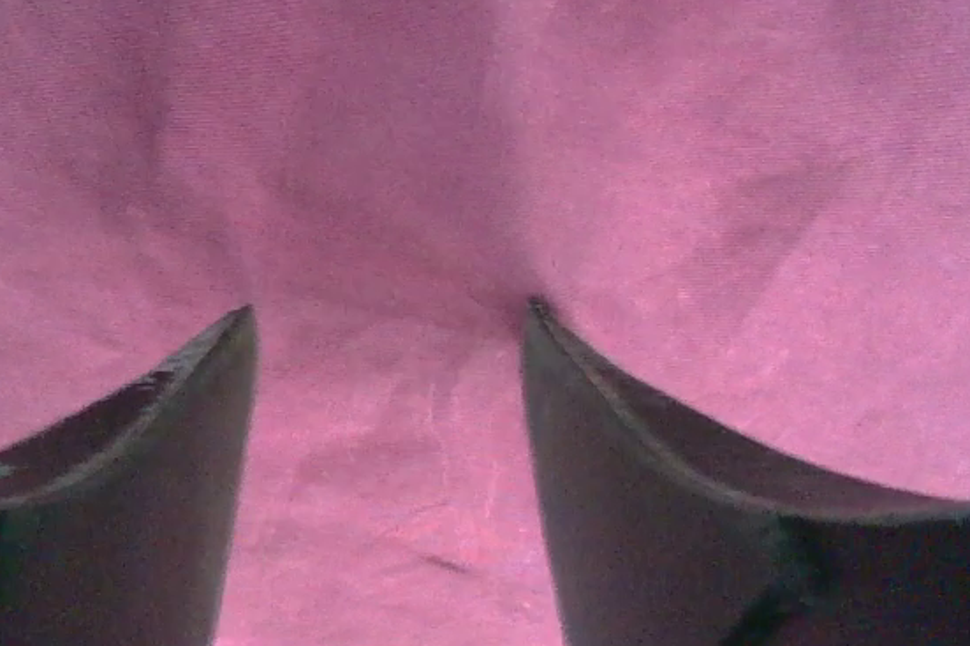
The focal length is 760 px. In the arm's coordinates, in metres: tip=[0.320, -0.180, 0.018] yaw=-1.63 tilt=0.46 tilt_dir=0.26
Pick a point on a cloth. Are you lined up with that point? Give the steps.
Cloth: pixel (101, 80)
Going straight down, the gripper lands at: (392, 312)
Gap right in the picture ≈ -0.055 m
Gap up in the picture ≈ 0.046 m
Picture right, in the arm's axes = (cos(yaw), sin(yaw)) = (cos(-1.63), sin(-1.63)) = (-0.059, -0.998)
Picture up, in the arm's axes = (-sin(yaw), cos(yaw)) = (0.998, -0.059)
Move = gap right * picture right + gap up * picture up = -0.055 * (-0.059, -0.998) + 0.046 * (0.998, -0.059) = (0.049, 0.052) m
Target = tip + move = (0.320, -0.180) + (0.049, 0.052) = (0.369, -0.128) m
Distance to move = sqrt(0.049^2 + 0.052^2) = 0.071 m
Lined up (within 0.02 m)? 0.071 >= 0.02, so no
